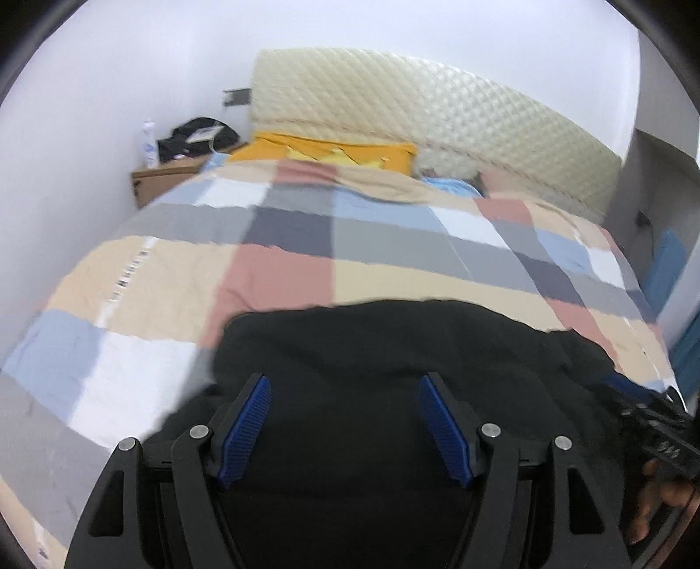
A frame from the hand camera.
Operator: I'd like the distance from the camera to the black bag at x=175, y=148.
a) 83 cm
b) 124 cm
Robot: a
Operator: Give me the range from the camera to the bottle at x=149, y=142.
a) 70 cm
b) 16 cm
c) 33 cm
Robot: a
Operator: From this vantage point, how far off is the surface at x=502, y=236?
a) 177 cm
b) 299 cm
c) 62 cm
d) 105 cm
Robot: c
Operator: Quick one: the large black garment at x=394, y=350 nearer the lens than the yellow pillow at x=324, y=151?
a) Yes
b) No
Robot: a
